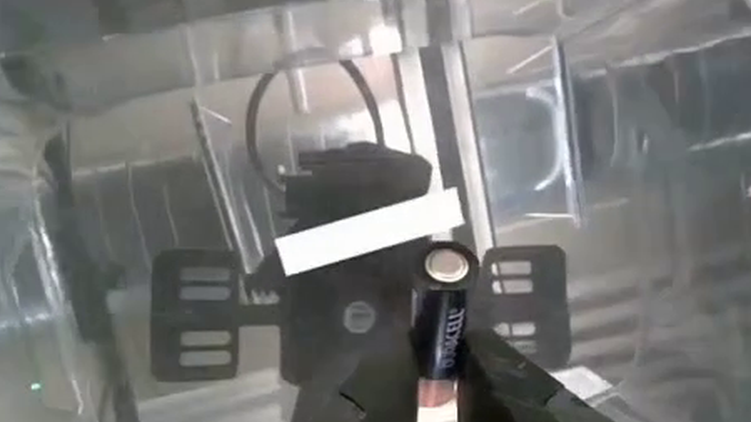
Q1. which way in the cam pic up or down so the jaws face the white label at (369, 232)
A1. Up.

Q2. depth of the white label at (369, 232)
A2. 12.2cm.

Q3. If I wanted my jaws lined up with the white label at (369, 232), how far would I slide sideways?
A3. Left 1.1cm.

